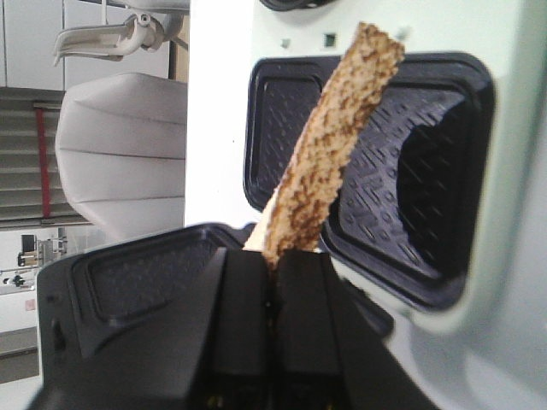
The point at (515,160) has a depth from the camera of 216mm.
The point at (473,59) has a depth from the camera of 204mm.
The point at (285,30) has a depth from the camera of 343mm.
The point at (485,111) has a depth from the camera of 203mm.
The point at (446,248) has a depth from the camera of 223mm.
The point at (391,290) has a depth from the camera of 255mm.
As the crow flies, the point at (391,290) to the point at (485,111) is 116mm.
